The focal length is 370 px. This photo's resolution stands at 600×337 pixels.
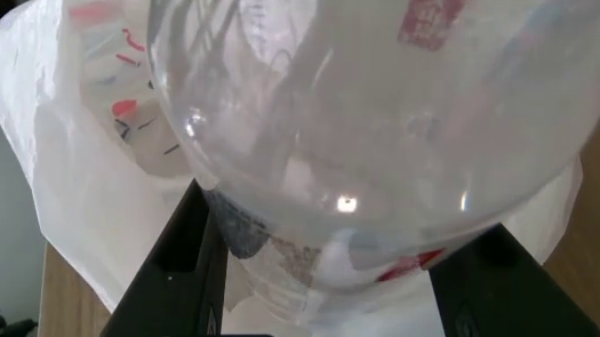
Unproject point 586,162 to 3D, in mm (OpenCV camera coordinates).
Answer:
(217, -4, 287)

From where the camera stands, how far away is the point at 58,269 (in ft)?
0.66

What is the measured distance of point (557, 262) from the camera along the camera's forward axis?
233 millimetres

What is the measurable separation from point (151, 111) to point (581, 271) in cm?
29.7

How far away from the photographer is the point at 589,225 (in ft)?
0.83

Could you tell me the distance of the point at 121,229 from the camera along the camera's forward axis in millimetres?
141

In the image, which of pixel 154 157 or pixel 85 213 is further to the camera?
pixel 154 157

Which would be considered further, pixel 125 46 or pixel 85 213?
pixel 125 46

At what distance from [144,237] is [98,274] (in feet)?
0.07

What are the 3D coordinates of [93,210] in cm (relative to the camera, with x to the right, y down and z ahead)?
(-7.6, 1.6, 13.4)

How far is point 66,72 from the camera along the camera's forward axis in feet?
0.41

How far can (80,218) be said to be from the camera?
5.21 inches

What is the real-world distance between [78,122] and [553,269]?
0.871ft

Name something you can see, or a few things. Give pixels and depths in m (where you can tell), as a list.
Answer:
- bottle [381, 96]
- shopping bag [72, 176]: 0.128 m

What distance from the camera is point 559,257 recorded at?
236 millimetres

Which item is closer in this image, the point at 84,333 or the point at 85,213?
the point at 85,213

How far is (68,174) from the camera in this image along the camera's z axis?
128 mm

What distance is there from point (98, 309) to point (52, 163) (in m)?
0.11
